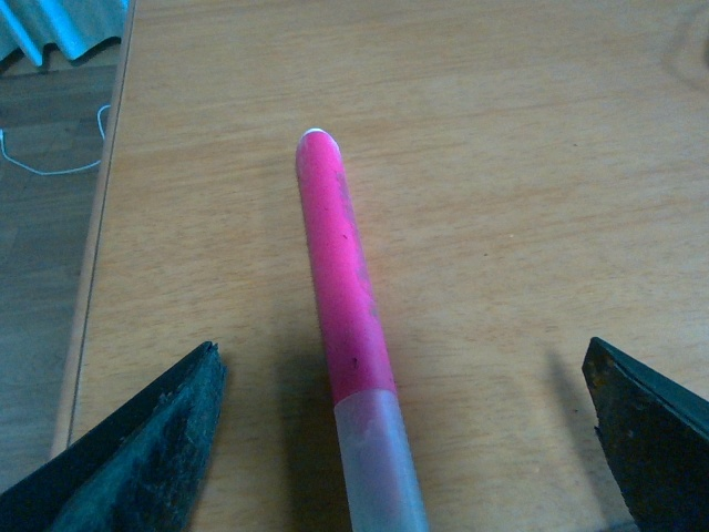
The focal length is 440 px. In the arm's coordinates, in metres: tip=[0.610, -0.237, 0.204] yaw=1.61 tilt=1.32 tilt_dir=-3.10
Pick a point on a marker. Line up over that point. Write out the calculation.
Marker: pixel (345, 288)
Spot straight below the gripper: (391, 373)
Offset right in the image ≈ -0.012 m
Offset up in the image ≈ 0.023 m
Image right, in the arm's axes = (cos(yaw), sin(yaw)) = (cos(1.61), sin(1.61)) = (-0.039, 0.999)
Image up, in the arm's axes = (-sin(yaw), cos(yaw)) = (-0.999, -0.039)
Move = offset right * image right + offset up * image up = -0.012 * (-0.039, 0.999) + 0.023 * (-0.999, -0.039) = (-0.023, -0.013) m
Goal = tip + move = (0.610, -0.237) + (-0.023, -0.013) = (0.587, -0.250) m
Distance to move = sqrt((-0.023)^2 + (-0.013)^2) = 0.026 m
Lined up before the move (within 0.02 m)? 0.026 >= 0.02, so no
